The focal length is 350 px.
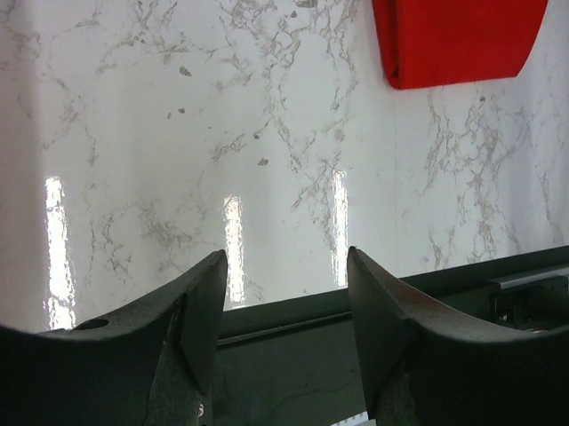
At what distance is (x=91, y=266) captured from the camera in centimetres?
27.5

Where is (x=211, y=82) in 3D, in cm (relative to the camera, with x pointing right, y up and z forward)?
(-6.9, 11.8, 30.8)

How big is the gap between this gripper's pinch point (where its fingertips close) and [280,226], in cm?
19.8

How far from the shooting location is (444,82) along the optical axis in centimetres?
41.8

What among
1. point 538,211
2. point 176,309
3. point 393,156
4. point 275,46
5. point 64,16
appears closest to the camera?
point 176,309

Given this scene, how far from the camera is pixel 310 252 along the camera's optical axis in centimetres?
36.5

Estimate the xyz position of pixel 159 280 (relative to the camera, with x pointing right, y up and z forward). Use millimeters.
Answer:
(-112, -57, 299)

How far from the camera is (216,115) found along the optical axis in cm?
31.2

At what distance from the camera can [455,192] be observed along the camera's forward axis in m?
0.46

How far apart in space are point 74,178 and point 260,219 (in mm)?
158

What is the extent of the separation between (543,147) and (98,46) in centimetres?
61.8

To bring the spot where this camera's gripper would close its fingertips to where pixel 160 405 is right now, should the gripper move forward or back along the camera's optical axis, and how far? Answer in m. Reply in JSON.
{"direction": "back", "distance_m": 0.076}

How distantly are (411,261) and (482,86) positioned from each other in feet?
0.86

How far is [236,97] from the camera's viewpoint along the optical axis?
1.046 feet

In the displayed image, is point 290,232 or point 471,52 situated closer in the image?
point 290,232

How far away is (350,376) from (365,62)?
352 millimetres

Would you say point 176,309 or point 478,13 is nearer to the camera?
point 176,309

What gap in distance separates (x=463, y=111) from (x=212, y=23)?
337mm

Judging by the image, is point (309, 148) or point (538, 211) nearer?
point (309, 148)

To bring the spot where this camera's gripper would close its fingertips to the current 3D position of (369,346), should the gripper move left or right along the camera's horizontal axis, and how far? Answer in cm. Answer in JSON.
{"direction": "right", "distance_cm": 2.7}

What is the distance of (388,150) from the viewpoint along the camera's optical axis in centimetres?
40.3

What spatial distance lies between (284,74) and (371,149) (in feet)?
0.42

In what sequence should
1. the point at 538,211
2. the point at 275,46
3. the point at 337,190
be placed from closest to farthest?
1. the point at 275,46
2. the point at 337,190
3. the point at 538,211

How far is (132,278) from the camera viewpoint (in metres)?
0.29

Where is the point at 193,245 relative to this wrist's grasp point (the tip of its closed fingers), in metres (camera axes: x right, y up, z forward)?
(-0.084, -0.009, 0.161)

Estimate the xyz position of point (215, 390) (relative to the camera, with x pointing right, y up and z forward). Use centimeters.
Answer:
(-6.9, -16.4, 32.2)

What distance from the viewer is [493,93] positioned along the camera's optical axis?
1.587ft
